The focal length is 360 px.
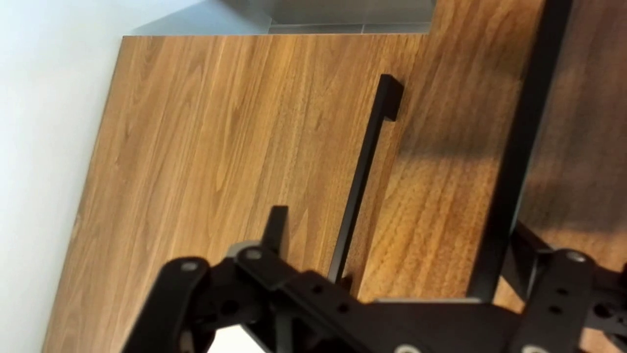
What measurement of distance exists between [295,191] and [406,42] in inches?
7.19

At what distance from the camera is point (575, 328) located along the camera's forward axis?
0.253 feet

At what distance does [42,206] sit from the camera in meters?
0.603

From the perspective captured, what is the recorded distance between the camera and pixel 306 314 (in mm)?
85

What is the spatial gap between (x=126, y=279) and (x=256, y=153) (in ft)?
0.971

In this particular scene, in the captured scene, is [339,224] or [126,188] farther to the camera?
[126,188]

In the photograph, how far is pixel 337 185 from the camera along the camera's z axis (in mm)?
354

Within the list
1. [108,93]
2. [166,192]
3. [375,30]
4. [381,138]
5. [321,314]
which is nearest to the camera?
[321,314]

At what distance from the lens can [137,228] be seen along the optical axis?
20.97 inches

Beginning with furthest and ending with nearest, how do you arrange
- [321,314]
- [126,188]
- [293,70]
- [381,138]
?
[126,188]
[293,70]
[381,138]
[321,314]

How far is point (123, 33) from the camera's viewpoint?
0.650 metres

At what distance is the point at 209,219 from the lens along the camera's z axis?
44.8 cm

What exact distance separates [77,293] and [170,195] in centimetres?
28.0

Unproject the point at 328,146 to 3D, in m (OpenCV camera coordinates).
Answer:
(0.013, -0.031, 0.366)

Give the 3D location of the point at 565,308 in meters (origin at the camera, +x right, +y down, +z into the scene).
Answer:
(0.058, 0.031, 0.084)

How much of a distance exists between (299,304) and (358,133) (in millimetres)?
276

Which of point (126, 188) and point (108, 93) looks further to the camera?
point (108, 93)

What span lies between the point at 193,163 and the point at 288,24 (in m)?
0.510

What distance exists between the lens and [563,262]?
0.362ft

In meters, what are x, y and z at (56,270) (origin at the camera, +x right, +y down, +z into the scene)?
(-0.462, 0.165, 0.639)

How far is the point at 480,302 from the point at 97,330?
629mm

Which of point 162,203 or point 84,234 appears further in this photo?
point 84,234

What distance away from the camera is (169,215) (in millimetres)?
495
